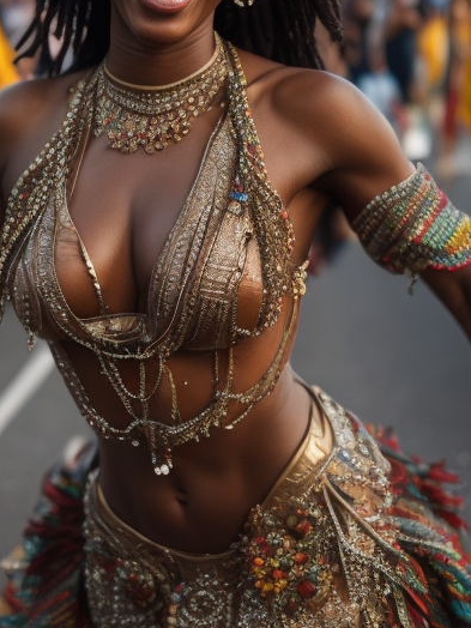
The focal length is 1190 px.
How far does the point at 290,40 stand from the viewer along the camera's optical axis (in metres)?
2.37

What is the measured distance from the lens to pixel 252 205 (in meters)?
2.05

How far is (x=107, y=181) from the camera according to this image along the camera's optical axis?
2.12 m

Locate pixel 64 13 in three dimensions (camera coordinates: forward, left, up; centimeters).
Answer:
(243, 36, 62)

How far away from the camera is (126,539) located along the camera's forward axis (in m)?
2.30

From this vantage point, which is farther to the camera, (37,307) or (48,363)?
(48,363)

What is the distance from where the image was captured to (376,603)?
2.22m

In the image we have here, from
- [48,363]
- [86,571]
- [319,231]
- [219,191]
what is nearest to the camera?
[219,191]

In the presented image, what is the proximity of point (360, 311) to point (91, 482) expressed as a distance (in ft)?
16.6

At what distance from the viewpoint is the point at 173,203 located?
2.05 m

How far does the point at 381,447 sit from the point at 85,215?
857 millimetres

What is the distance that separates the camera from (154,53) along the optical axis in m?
2.13

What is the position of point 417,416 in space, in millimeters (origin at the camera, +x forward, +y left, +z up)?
(5446, -818, -457)

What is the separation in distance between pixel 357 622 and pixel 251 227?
75 centimetres

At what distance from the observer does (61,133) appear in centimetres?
220

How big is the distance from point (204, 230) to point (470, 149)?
46.5ft

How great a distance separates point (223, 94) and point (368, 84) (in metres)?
10.3

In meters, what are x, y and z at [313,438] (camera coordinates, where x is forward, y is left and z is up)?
(2.29, -0.15, -0.23)

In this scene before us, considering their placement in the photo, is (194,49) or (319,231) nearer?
(194,49)

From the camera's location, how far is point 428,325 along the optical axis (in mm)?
7092

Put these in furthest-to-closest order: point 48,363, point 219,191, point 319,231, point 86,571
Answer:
point 48,363 > point 319,231 > point 86,571 > point 219,191

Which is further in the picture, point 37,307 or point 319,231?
point 319,231

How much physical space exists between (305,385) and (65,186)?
0.68m
